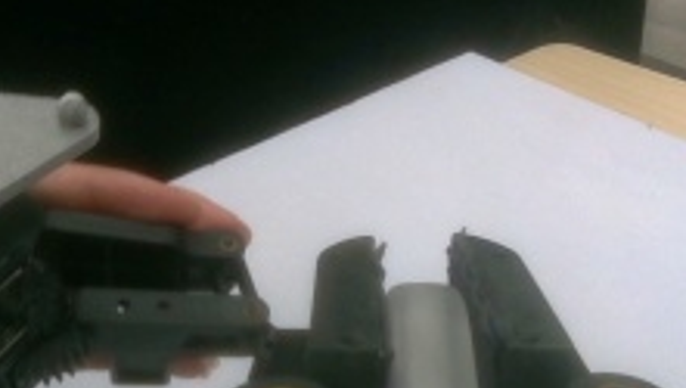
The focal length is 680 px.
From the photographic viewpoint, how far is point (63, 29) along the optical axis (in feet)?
2.632

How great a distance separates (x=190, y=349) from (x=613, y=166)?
32.6 cm

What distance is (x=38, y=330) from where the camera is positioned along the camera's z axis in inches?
6.34

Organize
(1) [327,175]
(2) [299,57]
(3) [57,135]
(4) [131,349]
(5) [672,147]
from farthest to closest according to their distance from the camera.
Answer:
(2) [299,57] > (1) [327,175] > (5) [672,147] > (4) [131,349] > (3) [57,135]

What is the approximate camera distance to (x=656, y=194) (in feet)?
1.269

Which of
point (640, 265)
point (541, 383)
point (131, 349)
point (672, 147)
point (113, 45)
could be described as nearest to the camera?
point (541, 383)

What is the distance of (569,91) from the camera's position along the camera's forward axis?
0.539 meters

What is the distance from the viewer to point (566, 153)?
1.443 ft

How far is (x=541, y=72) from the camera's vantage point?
57.6 cm

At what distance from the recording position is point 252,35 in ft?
3.165

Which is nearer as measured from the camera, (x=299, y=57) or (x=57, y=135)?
(x=57, y=135)

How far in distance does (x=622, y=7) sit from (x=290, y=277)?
120.6cm

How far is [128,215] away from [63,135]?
65 mm

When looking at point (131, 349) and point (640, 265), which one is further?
point (640, 265)

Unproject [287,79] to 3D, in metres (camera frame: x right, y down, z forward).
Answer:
(-0.082, -0.169, 1.022)

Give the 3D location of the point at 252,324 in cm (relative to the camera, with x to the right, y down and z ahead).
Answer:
(-2.4, 3.4, 17.6)

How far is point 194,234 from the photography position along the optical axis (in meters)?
0.192

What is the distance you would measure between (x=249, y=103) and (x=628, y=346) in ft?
2.521

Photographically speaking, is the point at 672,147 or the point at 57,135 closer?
the point at 57,135

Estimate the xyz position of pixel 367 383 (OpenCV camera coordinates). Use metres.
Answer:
(0.003, 0.021, 0.074)

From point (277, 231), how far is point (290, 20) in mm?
632

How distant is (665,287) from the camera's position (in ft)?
1.071

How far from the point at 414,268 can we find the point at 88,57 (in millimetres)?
609
